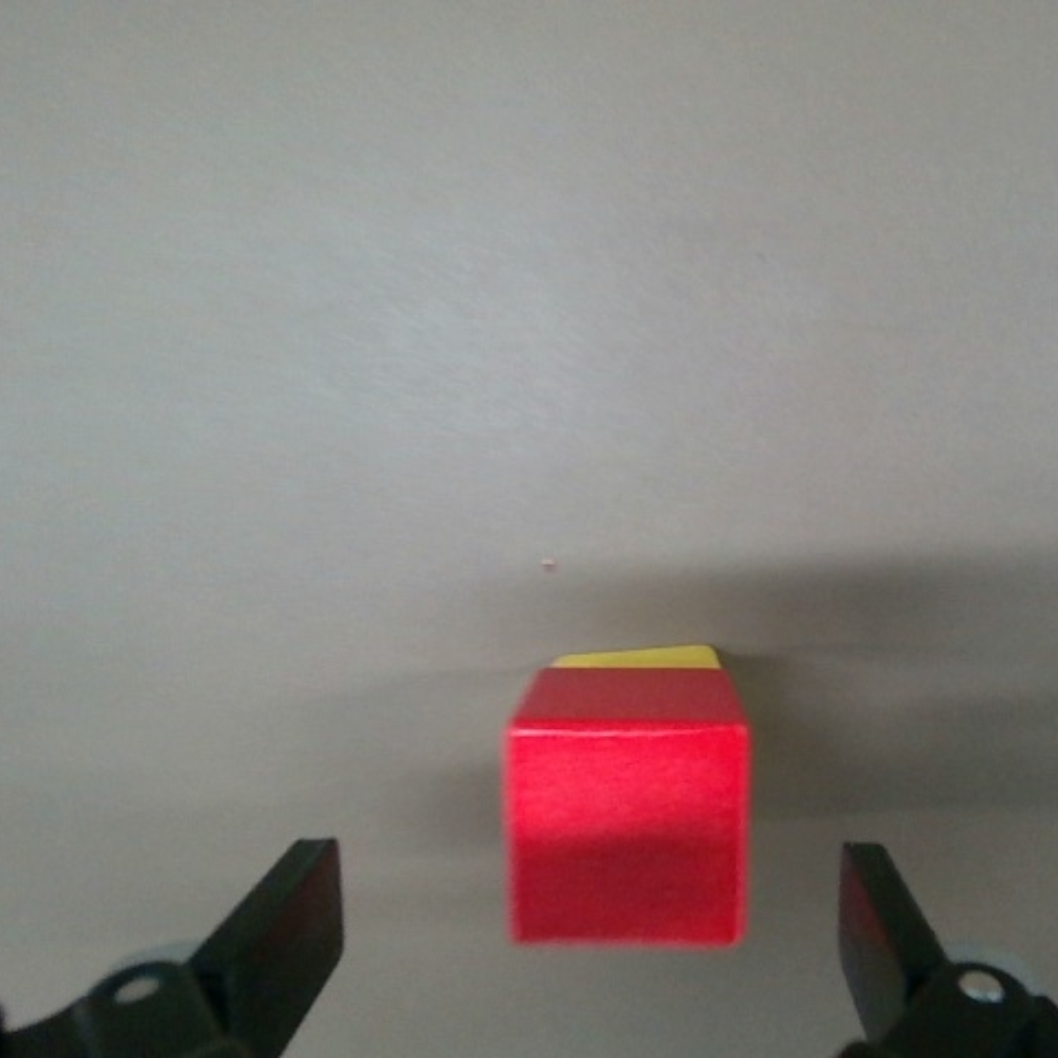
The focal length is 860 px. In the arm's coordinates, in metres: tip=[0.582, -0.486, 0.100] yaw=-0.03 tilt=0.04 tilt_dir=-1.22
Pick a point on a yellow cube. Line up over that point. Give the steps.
Yellow cube: at (633, 657)
Going straight down, the gripper lands at: (596, 822)
Error right in the picture ~ 0.008 m
Error up in the picture ~ 0.012 m
Picture right, in the arm's axes = (cos(yaw), sin(yaw)) = (cos(-0.03), sin(-0.03)) = (1.000, -0.030)
Picture up, in the arm's axes = (-sin(yaw), cos(yaw)) = (0.030, 1.000)
Move = error right * picture right + error up * picture up = 0.008 * (1.000, -0.030) + 0.012 * (0.030, 1.000) = (0.008, 0.012) m
New position = tip + move = (0.582, -0.486) + (0.008, 0.012) = (0.590, -0.474) m
Distance to move = sqrt(0.008**2 + 0.012**2) = 0.014 m
Lined up to begin with (within 0.02 m)? 0.014 < 0.02, so yes
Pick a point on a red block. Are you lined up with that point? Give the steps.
Red block: at (624, 825)
Going straight down, the gripper lands at: (596, 822)
Error right in the picture ~ 0.005 m
Error up in the picture ~ -0.001 m
Picture right, in the arm's axes = (cos(yaw), sin(yaw)) = (cos(-0.03), sin(-0.03)) = (1.000, -0.030)
Picture up, in the arm's axes = (-sin(yaw), cos(yaw)) = (0.030, 1.000)
Move = error right * picture right + error up * picture up = 0.005 * (1.000, -0.030) + (-0.001) * (0.030, 1.000) = (0.005, -0.001) m
New position = tip + move = (0.582, -0.486) + (0.005, -0.001) = (0.587, -0.487) m
Distance to move = sqrt(0.005**2 + (-0.001)**2) = 0.005 m
Lined up (within 0.02 m)? 0.005 < 0.02, so yes
